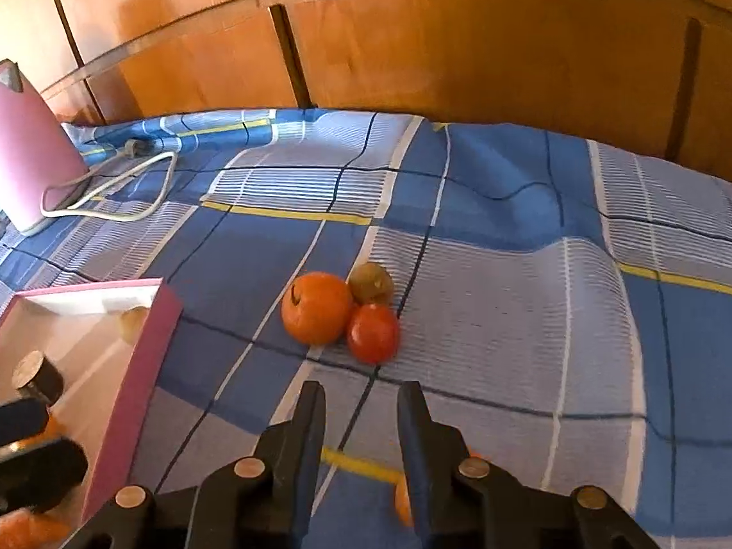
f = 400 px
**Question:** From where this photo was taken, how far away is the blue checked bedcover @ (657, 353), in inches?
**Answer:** 6.6in from the camera.

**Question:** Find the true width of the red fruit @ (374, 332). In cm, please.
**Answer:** Looks like 2.6cm.

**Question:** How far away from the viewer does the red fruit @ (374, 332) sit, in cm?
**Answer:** I'd say 18.8cm.

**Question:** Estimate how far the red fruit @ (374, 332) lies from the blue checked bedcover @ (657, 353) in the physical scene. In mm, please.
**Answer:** About 157mm apart.

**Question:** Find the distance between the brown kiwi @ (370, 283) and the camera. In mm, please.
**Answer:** Around 210mm.

